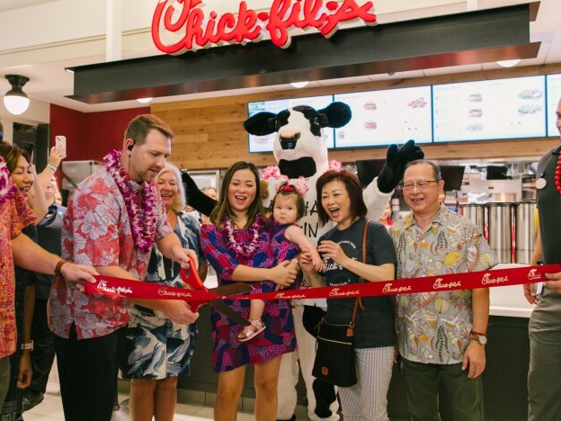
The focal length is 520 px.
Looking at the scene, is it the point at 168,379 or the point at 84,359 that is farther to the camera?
the point at 168,379

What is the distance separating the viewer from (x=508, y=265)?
13.0ft

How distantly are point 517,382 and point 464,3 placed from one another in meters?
2.44

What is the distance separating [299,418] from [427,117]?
3.73 meters

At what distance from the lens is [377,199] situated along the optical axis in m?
3.08

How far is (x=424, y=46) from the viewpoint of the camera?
3.33m

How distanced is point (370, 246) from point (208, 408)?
2137mm

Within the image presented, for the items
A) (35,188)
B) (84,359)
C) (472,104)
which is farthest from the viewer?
(472,104)

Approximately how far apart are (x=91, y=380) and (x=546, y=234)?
2182 mm

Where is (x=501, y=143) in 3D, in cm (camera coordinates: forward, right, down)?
(572, 240, -73)

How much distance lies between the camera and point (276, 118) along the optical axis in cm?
349

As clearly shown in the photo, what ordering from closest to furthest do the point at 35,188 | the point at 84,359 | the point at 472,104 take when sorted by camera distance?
the point at 84,359, the point at 35,188, the point at 472,104

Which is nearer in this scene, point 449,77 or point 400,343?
point 400,343

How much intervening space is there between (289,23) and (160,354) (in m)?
2.32

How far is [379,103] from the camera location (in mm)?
6156

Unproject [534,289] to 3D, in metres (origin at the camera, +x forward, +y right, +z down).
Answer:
(2.77, 1.32, 0.41)

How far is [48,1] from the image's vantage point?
470cm

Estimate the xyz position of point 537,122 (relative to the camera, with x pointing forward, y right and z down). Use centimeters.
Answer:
(549, 267, -92)

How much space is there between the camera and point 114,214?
6.91 feet

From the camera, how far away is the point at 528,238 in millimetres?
4780

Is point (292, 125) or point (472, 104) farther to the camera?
point (472, 104)

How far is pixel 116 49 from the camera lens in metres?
4.34

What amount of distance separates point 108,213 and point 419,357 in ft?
4.98
